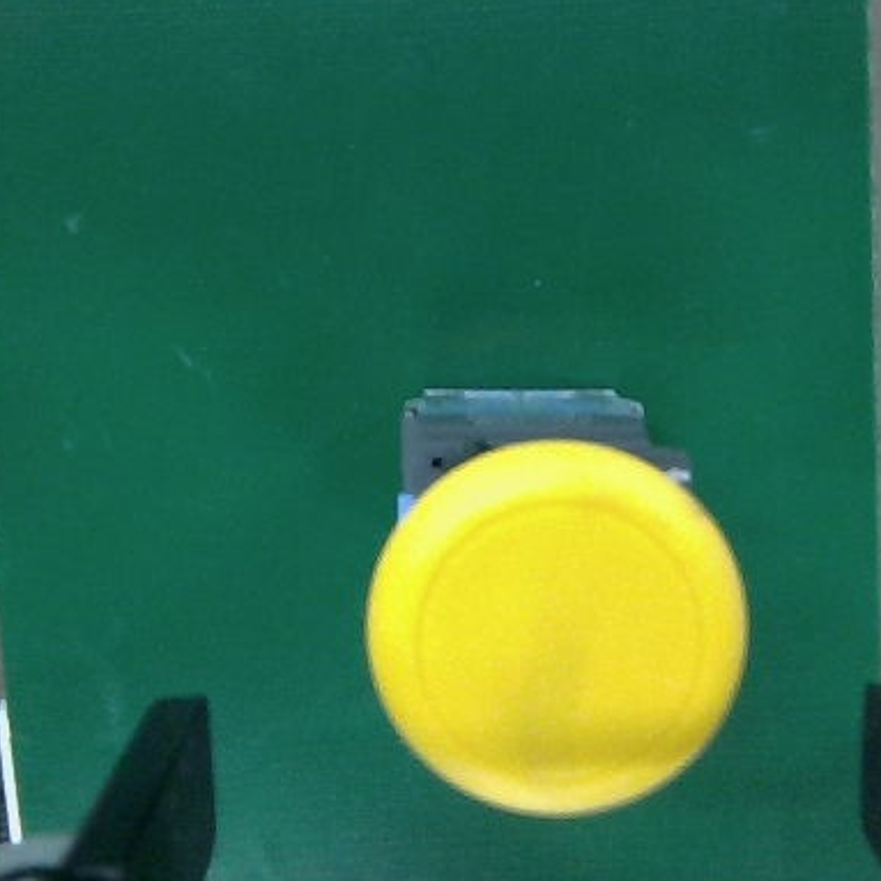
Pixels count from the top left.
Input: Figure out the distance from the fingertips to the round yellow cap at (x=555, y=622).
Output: Roughly 3cm
